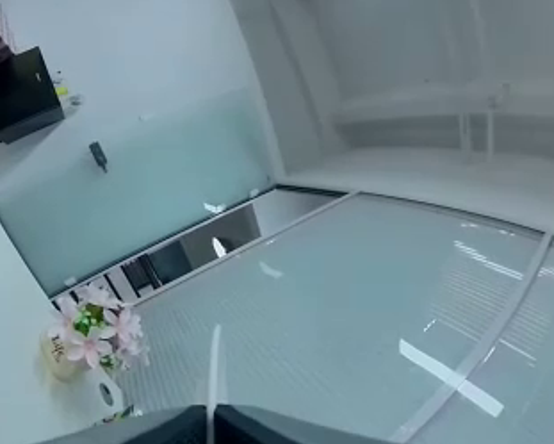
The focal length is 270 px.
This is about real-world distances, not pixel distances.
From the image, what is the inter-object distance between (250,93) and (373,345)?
7.457 ft

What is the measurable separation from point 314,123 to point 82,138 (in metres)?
2.188

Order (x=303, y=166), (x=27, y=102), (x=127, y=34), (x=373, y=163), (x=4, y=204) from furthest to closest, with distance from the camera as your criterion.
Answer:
(x=303, y=166), (x=373, y=163), (x=127, y=34), (x=4, y=204), (x=27, y=102)

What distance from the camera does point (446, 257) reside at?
1.003m

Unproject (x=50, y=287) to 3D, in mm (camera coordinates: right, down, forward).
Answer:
(-1782, 471, 1610)

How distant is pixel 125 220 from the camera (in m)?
1.900

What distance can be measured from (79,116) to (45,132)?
0.279 meters

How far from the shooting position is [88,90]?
1630 millimetres

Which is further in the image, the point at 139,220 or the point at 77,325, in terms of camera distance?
the point at 139,220

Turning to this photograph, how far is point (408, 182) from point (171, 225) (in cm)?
177.4

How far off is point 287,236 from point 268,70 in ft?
5.934

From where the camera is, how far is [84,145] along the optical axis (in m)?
1.672

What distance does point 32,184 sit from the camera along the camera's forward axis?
1488mm

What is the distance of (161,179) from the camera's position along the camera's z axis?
2.020 m

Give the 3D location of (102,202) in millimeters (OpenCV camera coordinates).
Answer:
(-1305, -195, 1786)

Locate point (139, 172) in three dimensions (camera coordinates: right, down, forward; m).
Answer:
(-1.036, -0.421, 1.920)

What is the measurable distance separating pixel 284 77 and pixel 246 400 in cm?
274.0

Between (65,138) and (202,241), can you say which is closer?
(65,138)

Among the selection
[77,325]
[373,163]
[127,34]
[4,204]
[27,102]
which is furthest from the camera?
[373,163]

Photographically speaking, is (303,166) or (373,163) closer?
(373,163)

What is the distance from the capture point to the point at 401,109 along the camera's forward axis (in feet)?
7.879

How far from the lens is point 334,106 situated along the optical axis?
118.06 inches

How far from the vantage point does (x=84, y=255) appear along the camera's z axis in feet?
5.727
